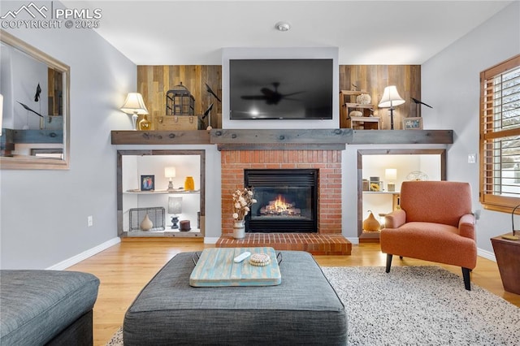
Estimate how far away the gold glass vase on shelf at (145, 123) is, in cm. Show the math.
Edge pixels: (144, 114), (144, 130)
Real span ≈ 22.5 cm
Span in pixels = 130 - 114 = 16 px
Focal length ≈ 270 px
Depth = focal length · real span / span in pixels = 270 · 22.5 / 16 = 379.7 cm
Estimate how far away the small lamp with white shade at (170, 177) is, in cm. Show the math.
Edge pixels: (170, 166), (170, 190)
Real span ≈ 34.1 cm
Span in pixels = 190 - 166 = 24 px
Depth = focal length · real span / span in pixels = 270 · 34.1 / 24 = 383.6 cm
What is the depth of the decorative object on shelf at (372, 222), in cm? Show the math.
Edge pixels: (370, 210), (370, 232)
Real span ≈ 29.0 cm
Span in pixels = 232 - 210 = 22 px
Depth = focal length · real span / span in pixels = 270 · 29.0 / 22 = 355.9 cm
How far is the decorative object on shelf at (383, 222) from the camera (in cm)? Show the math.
Edge pixels: (380, 213), (382, 228)
Real span ≈ 23.3 cm
Span in pixels = √((382 - 380)² + (228 - 213)²) = 15 px
Depth = focal length · real span / span in pixels = 270 · 23.3 / 15 = 419.4 cm
